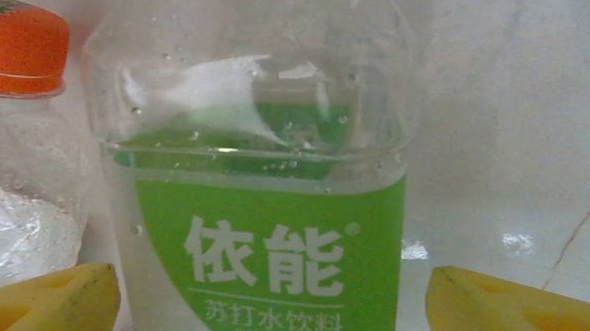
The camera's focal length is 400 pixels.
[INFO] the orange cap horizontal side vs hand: left
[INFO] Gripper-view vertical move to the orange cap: up
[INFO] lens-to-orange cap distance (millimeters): 89
